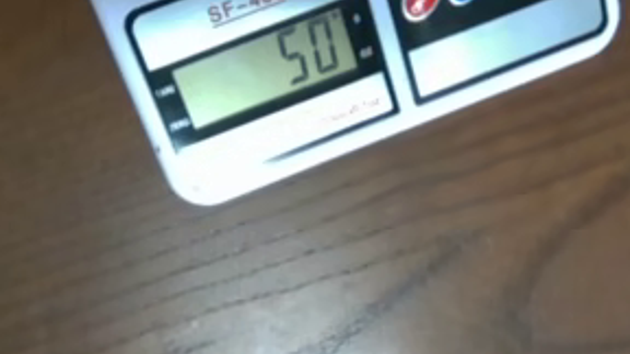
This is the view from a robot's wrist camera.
Find the real distance, not the image one, between the scale located at [331, 3] and the display located at [283, 62]. [centimeters]
approx. 2.2 centimeters
Tell me how wide the display located at [283, 62] is. [centimeters]
approx. 1.8 centimeters
The display located at [283, 62] length? [centimeters]
approx. 5.2 centimeters
